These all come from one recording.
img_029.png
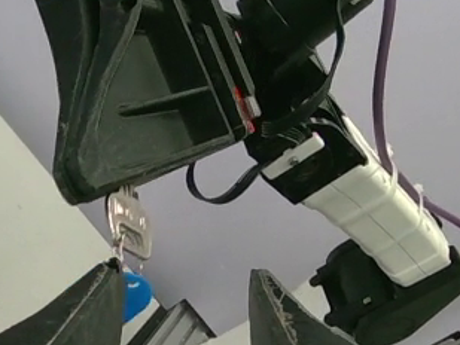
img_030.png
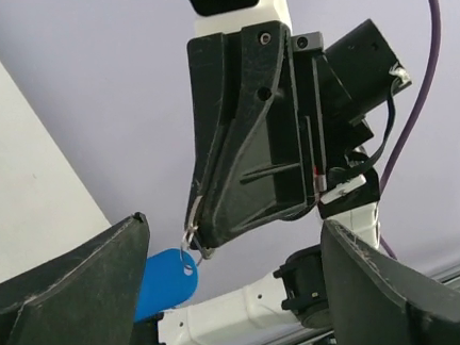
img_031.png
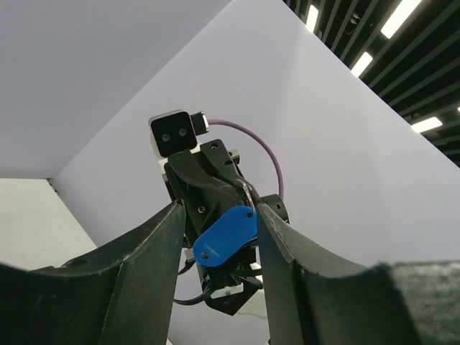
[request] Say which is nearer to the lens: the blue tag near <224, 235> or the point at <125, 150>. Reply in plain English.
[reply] Going with the blue tag near <224, 235>.
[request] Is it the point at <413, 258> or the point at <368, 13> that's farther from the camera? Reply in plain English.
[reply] the point at <368, 13>
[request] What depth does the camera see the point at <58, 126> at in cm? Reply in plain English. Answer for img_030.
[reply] 89.0 cm, roughly.
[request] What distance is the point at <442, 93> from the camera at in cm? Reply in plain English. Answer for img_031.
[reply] Looks like 229.0 cm.
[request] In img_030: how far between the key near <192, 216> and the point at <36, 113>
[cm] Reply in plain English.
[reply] 81.8 cm or so.
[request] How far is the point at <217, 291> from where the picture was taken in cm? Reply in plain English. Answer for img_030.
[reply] It's roughly 92.6 cm from the lens.
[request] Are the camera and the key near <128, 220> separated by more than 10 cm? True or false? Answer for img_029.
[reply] true
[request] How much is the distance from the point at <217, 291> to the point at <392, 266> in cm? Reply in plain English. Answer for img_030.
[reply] It's about 86.7 cm.
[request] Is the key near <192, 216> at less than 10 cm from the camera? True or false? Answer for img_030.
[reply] false
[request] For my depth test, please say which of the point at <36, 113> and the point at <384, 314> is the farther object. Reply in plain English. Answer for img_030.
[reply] The point at <36, 113>, by depth.
